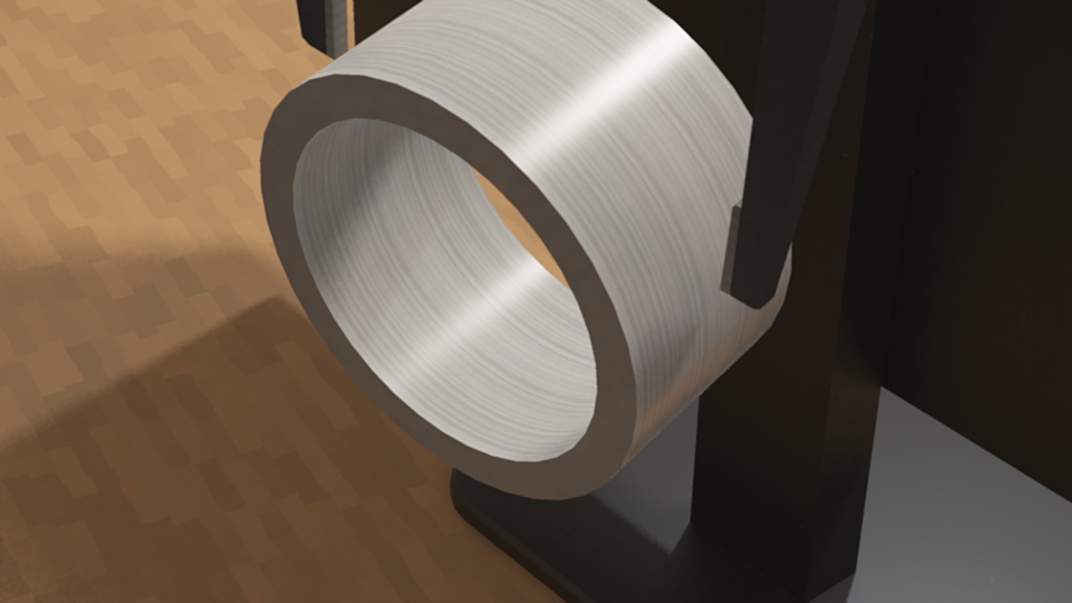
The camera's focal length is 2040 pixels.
Checking: how far is the spot at pixel x=510, y=220 from the spot at pixel x=553, y=343 (cm)? Just the number. Answer: 46.5
So how far away from us is the spot at pixel x=510, y=220 in this picture (cm)? Just the number. Answer: 89.1
What's the depth of the spot at pixel x=883, y=397 in this frame (cm)? Just the number. Answer: 77.2
Which is the more faraway one, the spot at pixel x=883, y=265 or the spot at pixel x=373, y=185? Answer: spot at pixel x=883, y=265
Say how far the spot at pixel x=373, y=185 is from the spot at pixel x=692, y=409. (Unit: cm) Just the number. Answer: 36.4
Give the depth of the spot at pixel x=553, y=343 relative to the camera. (Unit: cm) Just the number. Answer: 42.8
what depth is the spot at pixel x=692, y=409 at
(Unit: cm) Just the number. Answer: 76.4
Can you tell how far the spot at pixel x=1013, y=52 is from the camera (cm)? Just the number. Answer: 55.7
